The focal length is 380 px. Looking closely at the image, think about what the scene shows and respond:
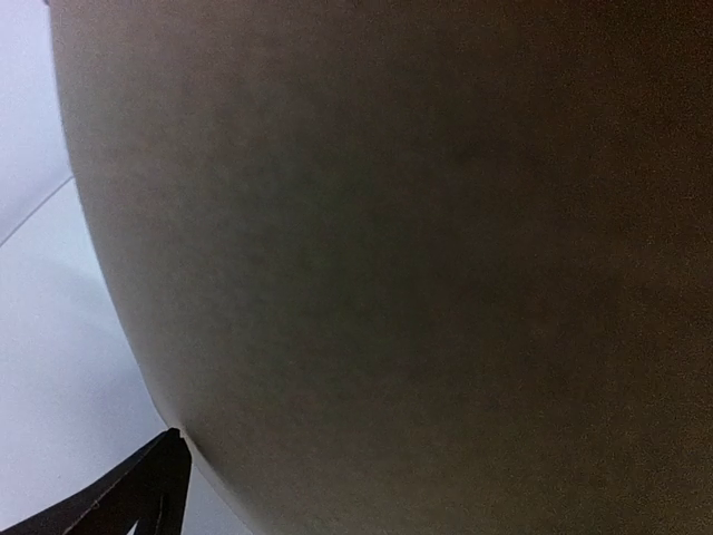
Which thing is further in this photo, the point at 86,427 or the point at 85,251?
the point at 85,251

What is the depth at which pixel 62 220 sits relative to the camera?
16.56 inches

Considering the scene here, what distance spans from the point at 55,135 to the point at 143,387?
44.2 centimetres

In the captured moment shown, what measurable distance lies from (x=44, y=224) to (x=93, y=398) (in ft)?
0.944

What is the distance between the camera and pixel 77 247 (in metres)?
0.393

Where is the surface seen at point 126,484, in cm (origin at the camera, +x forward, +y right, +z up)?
(6.3, -4.7, -4.8)

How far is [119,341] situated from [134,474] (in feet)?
1.028

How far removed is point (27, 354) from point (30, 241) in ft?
0.599

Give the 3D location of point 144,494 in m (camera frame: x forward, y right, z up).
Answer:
(0.068, -0.047, -0.054)

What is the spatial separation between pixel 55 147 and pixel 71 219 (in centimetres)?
15.3

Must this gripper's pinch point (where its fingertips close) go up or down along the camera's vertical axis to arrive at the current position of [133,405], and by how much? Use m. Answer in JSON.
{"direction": "down", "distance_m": 0.076}

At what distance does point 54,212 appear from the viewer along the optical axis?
16.86 inches

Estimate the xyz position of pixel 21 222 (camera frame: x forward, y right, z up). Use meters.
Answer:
(0.419, -0.482, 0.057)

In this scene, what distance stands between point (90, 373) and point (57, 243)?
20.8 cm

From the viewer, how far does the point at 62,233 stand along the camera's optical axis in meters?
0.405

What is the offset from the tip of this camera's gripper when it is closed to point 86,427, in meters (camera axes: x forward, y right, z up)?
(0.167, -0.231, -0.095)

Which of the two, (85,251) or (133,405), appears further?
(85,251)

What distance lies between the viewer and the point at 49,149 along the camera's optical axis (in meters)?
0.451

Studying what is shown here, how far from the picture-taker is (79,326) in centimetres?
32.6

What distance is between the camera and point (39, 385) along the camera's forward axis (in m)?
0.273

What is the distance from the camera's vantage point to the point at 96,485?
5.9cm

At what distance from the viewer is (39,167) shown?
1.447ft

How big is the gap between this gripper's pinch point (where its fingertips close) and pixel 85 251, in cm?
44.4
